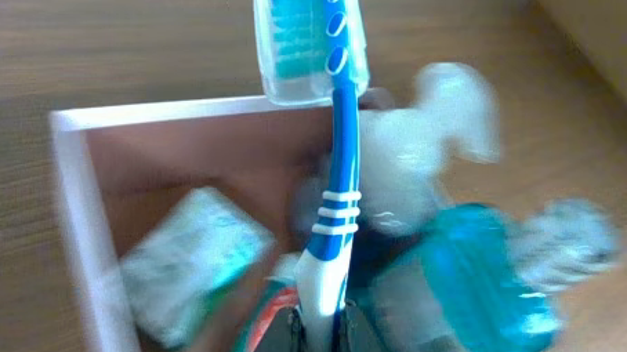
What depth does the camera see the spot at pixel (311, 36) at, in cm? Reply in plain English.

The distance between the lens and the spot at pixel (311, 36) is 10.3 cm.

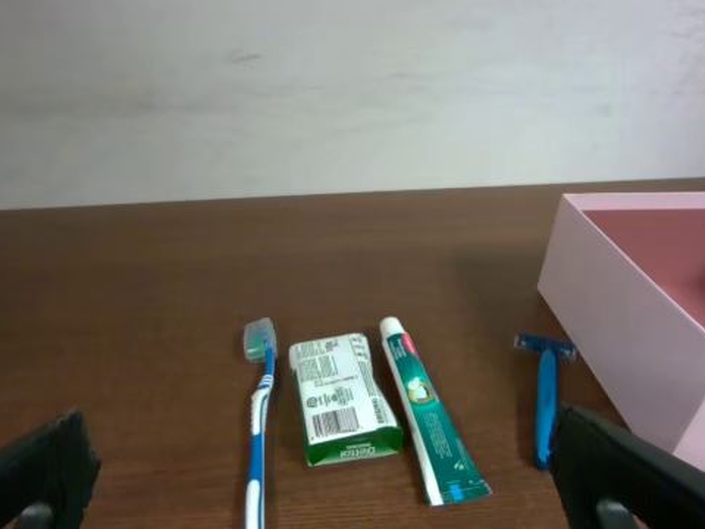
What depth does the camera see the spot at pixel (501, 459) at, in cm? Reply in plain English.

The distance between the lens and the spot at pixel (501, 459) is 28.9 cm.

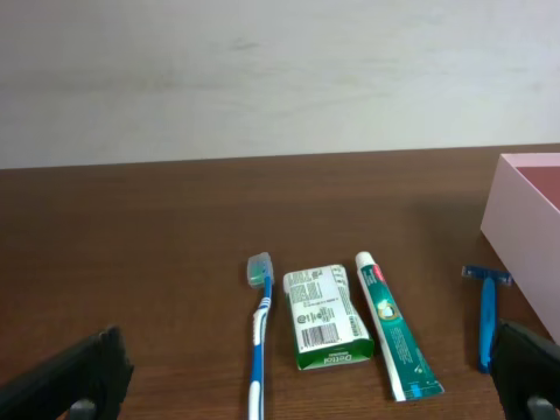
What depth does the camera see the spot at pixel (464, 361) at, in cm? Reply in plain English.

The distance between the lens and the spot at pixel (464, 361) is 27.4 cm.

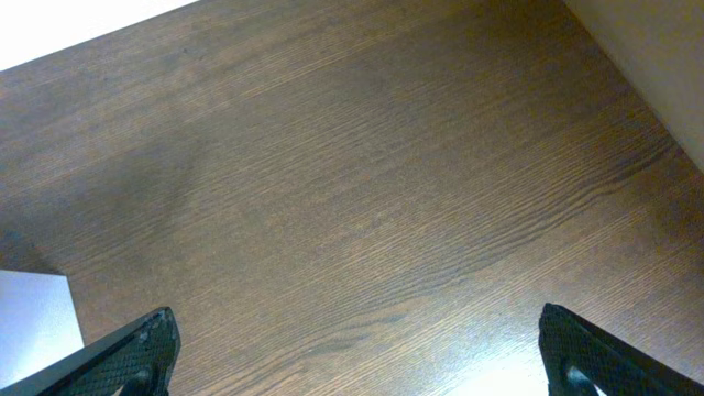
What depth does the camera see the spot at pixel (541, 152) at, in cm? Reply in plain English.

The distance between the lens and the spot at pixel (541, 152) is 39.1 cm.

